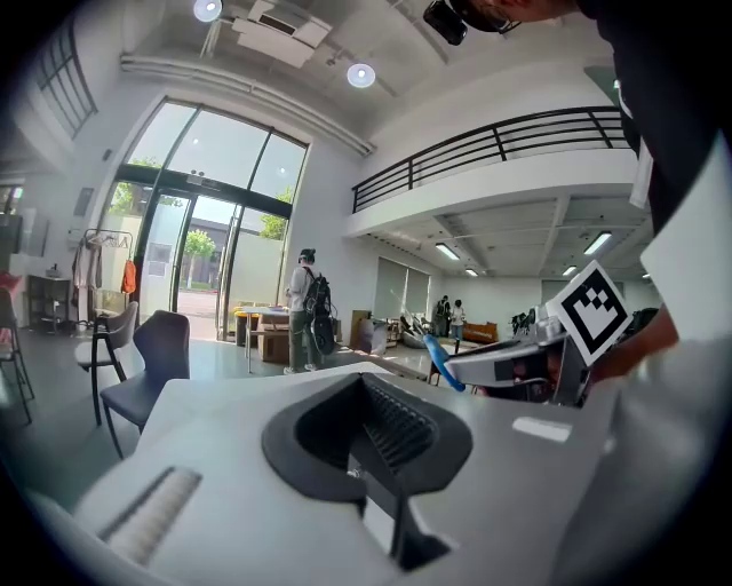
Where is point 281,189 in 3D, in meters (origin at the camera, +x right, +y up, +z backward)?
(-1.605, 2.037, -3.030)

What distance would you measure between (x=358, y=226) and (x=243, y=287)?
250.3 cm

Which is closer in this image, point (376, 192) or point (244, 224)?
point (244, 224)

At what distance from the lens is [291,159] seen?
306.7 cm

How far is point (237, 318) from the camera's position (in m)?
2.469

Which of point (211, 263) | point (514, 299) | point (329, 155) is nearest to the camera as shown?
point (211, 263)

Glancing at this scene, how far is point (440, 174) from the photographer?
2.319 meters

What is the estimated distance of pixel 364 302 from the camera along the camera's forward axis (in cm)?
424.7

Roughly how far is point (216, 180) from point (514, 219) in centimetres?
514.8

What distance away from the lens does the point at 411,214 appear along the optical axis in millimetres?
2461

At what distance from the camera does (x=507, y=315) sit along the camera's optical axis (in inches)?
176.83

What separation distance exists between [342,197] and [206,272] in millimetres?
3139

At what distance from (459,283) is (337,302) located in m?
4.420

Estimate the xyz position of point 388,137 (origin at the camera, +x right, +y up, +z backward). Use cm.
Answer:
(60.9, 347.5, -317.2)

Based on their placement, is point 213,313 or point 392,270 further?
point 392,270

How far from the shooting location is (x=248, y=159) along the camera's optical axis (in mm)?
2518

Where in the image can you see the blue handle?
[440, 358]

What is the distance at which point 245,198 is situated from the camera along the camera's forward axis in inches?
101.05
